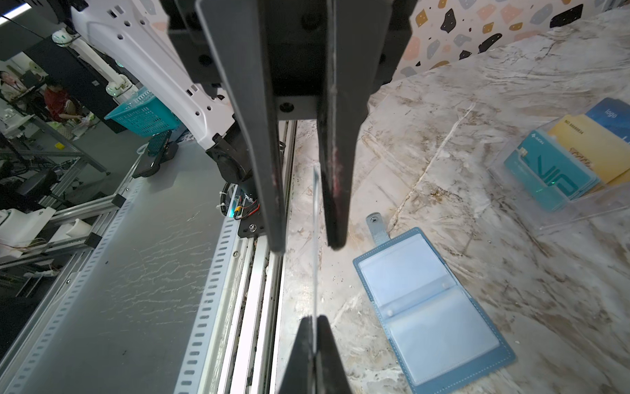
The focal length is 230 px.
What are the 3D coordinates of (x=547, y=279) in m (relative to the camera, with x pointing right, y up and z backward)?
(0.251, -0.083, -0.252)

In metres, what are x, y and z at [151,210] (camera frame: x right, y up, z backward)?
(-0.408, -0.031, -0.578)

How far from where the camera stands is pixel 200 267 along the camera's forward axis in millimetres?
418

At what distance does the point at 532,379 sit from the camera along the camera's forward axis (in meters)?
0.214

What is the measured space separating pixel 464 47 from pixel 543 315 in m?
0.571

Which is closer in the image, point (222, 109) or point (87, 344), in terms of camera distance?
point (222, 109)

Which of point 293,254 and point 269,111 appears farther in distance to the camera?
point 293,254

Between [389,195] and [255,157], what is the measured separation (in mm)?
335

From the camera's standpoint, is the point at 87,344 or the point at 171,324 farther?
the point at 87,344

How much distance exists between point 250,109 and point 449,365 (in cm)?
28.8

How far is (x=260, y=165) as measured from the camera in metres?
0.075

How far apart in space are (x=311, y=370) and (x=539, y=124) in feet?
1.576

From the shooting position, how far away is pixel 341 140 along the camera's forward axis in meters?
0.078

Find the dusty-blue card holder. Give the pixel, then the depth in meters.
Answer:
[433,314], 0.260 meters

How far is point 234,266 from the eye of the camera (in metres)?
0.394

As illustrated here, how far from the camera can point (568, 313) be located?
0.760ft

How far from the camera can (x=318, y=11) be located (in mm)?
85

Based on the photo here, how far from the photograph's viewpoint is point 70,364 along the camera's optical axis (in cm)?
39.1
